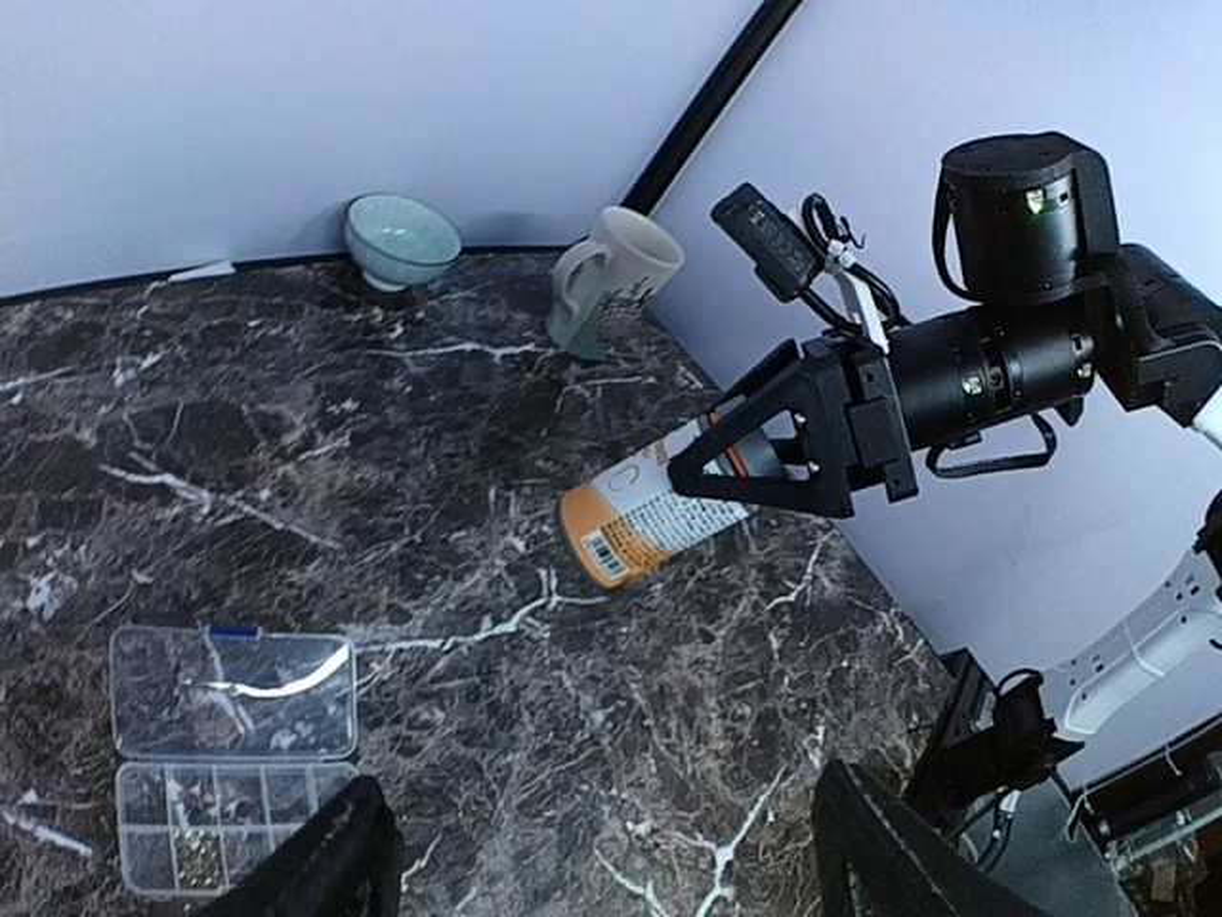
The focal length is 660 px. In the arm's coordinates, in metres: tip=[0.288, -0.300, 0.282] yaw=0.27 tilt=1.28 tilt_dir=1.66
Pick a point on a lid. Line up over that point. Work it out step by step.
Lid: pixel (214, 692)
Where the gripper would land: (332, 914)
Error right in the image ≈ -0.085 m
Error up in the image ≈ 0.099 m
Image right, in the arm's axes = (cos(yaw), sin(yaw)) = (cos(0.27), sin(0.27)) = (0.964, 0.267)
Image up, in the arm's axes = (-sin(yaw), cos(yaw)) = (-0.267, 0.964)
Move = error right · image right + error up · image up = -0.085 · (0.964, 0.267) + 0.099 · (-0.267, 0.964) = (-0.108, 0.073) m
New position = tip + move = (0.288, -0.300) + (-0.108, 0.073) = (0.180, -0.227) m
Length of the move = √((-0.108)² + 0.073²) = 0.130 m
Lined up before the move (within 0.02 m)? 0.130 ≥ 0.02, so no
